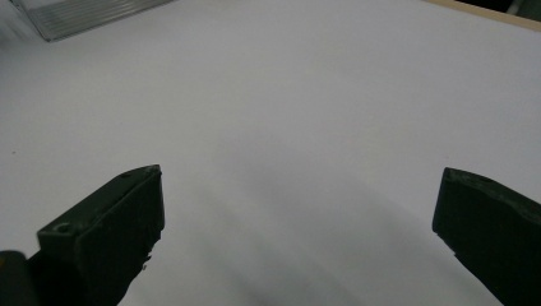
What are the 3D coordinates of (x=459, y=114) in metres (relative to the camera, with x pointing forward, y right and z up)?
(0.207, 0.142, 0.029)

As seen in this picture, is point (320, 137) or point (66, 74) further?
point (66, 74)

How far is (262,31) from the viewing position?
0.962 ft

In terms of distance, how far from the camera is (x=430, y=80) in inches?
9.22

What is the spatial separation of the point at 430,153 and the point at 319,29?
18.2 centimetres

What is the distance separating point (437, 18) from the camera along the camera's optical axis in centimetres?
31.3

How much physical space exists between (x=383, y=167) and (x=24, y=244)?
0.205 metres

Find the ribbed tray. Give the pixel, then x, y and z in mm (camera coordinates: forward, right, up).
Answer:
(82, 15), at (316, -216, 158)

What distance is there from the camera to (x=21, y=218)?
0.153 metres

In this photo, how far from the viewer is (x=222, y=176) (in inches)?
6.73

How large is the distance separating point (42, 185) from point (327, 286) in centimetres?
17.5

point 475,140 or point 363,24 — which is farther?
point 363,24

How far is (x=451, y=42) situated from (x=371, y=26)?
3.15 inches

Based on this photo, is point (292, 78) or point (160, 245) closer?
point (160, 245)

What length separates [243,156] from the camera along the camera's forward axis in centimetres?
18.1

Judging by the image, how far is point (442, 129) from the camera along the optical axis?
19.6 centimetres

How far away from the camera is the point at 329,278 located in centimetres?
13.1

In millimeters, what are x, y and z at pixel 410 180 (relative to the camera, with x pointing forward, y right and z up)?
(168, 85, -17)
